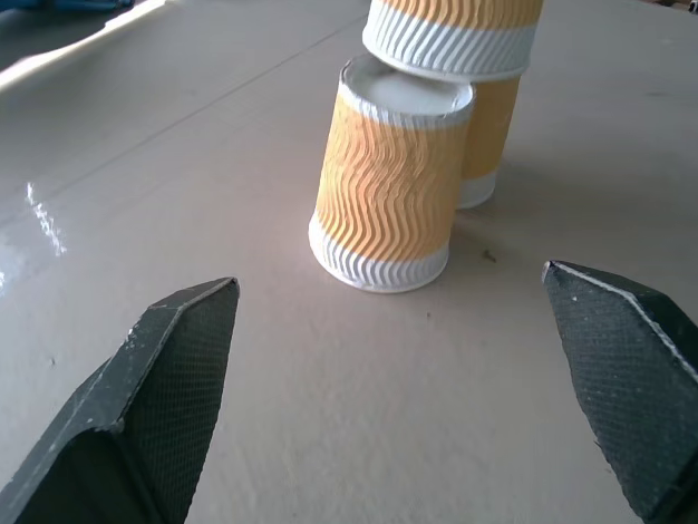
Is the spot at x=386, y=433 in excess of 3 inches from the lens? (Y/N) Y
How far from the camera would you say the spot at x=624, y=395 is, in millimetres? 72 millimetres
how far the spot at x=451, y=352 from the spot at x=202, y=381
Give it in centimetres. 12.7 centimetres
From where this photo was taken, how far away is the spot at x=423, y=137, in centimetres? 15.4 centimetres
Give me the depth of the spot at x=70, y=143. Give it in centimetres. 26.5 centimetres
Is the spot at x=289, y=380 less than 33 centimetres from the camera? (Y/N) Y
